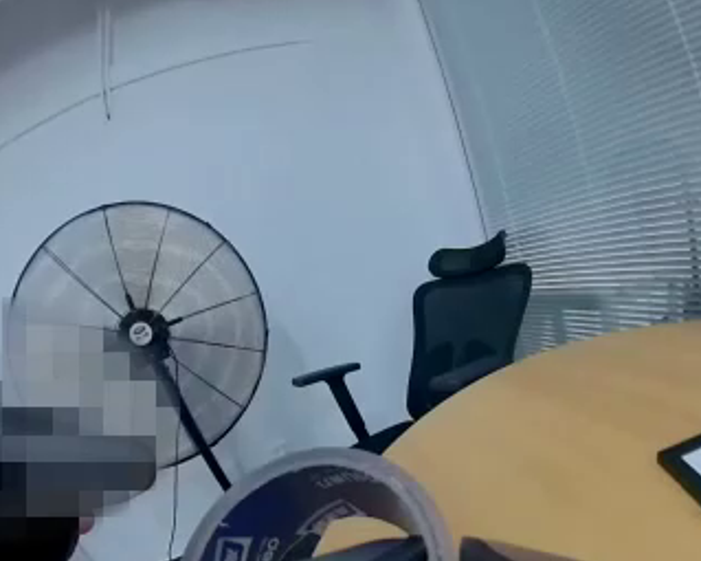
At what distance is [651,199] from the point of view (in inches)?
24.43

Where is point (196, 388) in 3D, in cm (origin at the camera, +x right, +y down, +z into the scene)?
(-49.5, 31.1, 100.7)

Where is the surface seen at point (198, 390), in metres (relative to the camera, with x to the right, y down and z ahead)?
(-0.488, 0.318, 1.006)

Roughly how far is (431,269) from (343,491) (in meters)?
1.251

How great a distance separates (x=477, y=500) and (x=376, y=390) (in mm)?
1143

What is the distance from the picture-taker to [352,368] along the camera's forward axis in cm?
108.4

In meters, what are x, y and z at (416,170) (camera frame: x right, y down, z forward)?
(0.259, -0.468, 1.407)

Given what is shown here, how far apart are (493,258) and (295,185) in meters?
0.814

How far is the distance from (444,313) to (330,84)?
107.9 centimetres

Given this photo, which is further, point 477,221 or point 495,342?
point 477,221

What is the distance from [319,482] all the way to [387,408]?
4.427 feet

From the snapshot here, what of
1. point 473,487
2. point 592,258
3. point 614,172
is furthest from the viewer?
point 592,258

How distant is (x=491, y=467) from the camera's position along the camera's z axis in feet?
0.968

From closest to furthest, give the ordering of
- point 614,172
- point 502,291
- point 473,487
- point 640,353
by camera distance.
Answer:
1. point 473,487
2. point 640,353
3. point 614,172
4. point 502,291

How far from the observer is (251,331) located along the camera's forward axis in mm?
1048

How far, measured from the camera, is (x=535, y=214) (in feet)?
3.383

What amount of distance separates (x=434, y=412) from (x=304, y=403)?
0.982 metres

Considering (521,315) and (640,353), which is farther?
(521,315)

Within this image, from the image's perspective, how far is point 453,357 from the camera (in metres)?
1.087

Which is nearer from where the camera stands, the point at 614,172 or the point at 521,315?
the point at 614,172

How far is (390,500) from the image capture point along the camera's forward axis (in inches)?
3.97

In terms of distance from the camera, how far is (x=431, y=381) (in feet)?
1.950

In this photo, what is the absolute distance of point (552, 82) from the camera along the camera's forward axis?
83.4 centimetres
